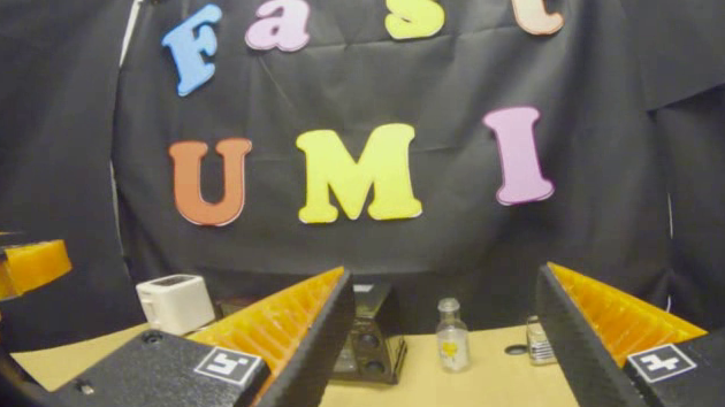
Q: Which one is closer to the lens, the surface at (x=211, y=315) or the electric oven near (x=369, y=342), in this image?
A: The electric oven near (x=369, y=342) is closer to the camera.
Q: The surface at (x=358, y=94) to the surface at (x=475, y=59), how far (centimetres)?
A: About 36.7 cm apart.
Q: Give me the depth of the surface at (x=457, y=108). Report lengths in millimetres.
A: 971 mm or so.
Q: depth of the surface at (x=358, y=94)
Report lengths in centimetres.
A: Maybe 104.0 cm.
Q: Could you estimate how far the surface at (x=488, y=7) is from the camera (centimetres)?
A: It's about 94.1 cm away.
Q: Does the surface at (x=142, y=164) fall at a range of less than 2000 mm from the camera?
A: Yes
